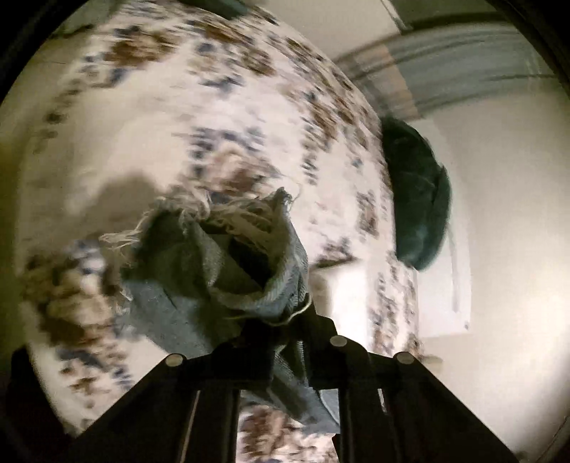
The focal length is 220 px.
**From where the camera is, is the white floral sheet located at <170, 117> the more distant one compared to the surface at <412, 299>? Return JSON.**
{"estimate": false}

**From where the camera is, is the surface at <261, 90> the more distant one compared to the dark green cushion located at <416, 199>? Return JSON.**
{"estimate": false}

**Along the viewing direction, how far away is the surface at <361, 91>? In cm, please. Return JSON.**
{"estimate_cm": 120.5}

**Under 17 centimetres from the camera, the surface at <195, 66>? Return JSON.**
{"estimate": false}

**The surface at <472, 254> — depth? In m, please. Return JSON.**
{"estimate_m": 1.378}

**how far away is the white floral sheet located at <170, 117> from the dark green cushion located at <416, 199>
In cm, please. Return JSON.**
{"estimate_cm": 130.7}

